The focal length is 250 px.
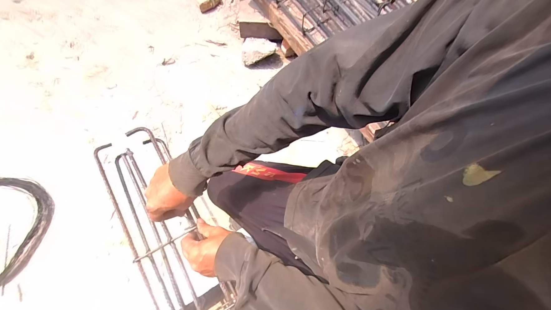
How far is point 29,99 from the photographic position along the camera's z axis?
86.4cm

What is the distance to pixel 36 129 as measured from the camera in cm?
84.0

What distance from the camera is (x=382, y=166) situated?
0.278 m

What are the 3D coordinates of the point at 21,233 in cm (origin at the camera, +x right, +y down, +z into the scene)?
(-73.9, 22.9, 72.3)

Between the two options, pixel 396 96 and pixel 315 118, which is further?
pixel 315 118

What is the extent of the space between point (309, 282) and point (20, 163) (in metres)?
0.978

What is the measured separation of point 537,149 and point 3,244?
1.126 meters

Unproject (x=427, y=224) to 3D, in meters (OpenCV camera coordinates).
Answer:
(0.119, 0.054, 0.194)

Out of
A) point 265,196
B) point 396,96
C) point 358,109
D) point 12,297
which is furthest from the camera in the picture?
point 12,297

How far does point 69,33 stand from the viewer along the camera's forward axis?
3.073ft

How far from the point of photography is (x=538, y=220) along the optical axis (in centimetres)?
12.7

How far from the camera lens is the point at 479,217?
0.155 m

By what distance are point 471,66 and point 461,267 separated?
146 mm

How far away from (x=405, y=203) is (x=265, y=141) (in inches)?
8.21

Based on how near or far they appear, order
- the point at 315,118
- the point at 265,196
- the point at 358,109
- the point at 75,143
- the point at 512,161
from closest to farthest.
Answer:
1. the point at 512,161
2. the point at 358,109
3. the point at 315,118
4. the point at 265,196
5. the point at 75,143

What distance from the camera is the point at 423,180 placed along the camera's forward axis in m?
0.196

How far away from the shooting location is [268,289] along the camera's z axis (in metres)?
0.361

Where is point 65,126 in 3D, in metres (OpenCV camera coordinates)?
(-0.720, -0.097, 0.851)

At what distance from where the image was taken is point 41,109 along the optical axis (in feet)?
2.829

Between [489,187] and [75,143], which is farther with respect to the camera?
[75,143]

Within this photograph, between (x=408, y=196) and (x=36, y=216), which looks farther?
(x=36, y=216)

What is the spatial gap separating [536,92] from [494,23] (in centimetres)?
6.5

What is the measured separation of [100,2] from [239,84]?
66.7cm
